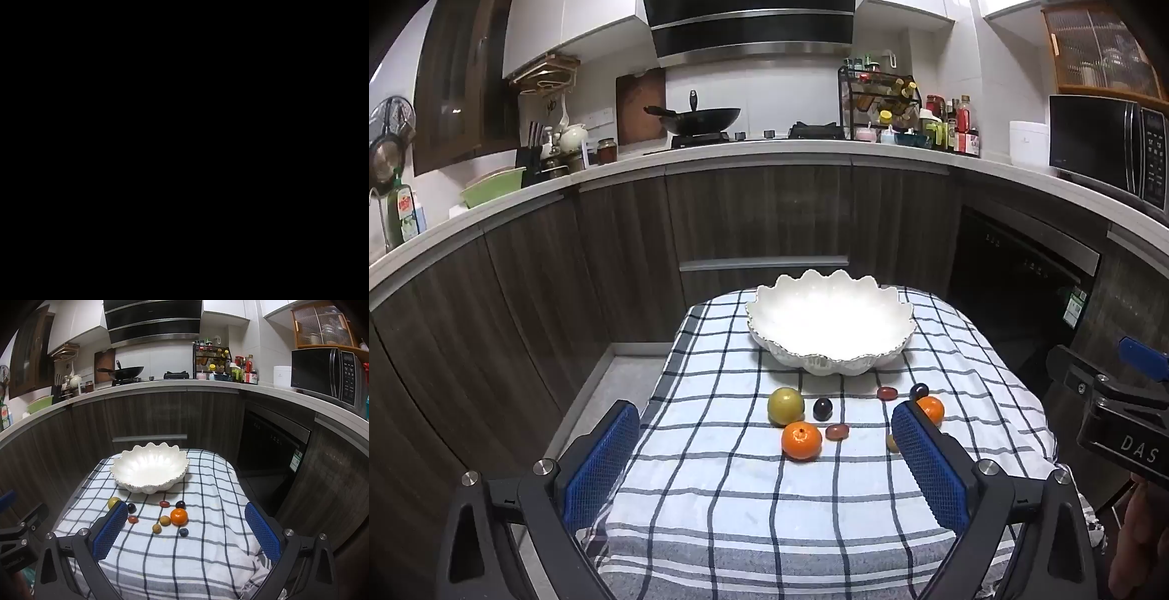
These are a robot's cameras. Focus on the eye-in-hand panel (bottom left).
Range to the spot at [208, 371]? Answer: 105.4 cm
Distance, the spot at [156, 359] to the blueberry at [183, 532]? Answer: 147.0 cm
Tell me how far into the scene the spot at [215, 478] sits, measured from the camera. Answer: 49.1 cm
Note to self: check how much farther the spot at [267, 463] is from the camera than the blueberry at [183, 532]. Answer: 35.2 cm
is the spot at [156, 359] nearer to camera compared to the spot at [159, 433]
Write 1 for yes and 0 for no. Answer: 0
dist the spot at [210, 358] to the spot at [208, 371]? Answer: 16.0 cm
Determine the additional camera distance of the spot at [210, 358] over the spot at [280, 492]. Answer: 49.8 cm
